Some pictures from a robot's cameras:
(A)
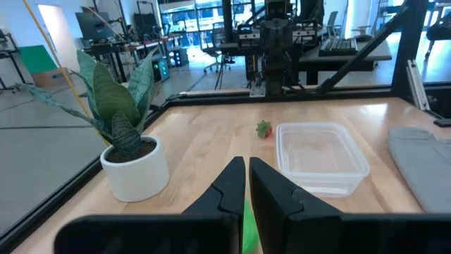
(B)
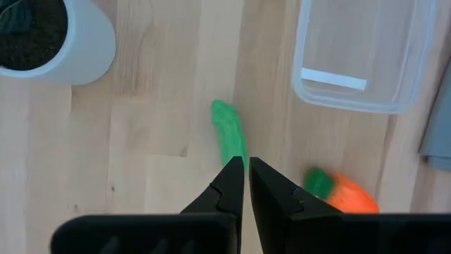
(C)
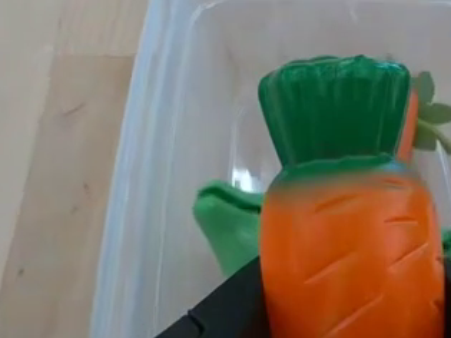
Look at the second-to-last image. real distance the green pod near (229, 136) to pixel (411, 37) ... 0.241 metres
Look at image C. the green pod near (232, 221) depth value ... 0.123 metres
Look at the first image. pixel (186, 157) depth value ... 0.493 metres
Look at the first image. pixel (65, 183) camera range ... 0.409 metres
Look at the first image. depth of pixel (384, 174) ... 0.375 metres
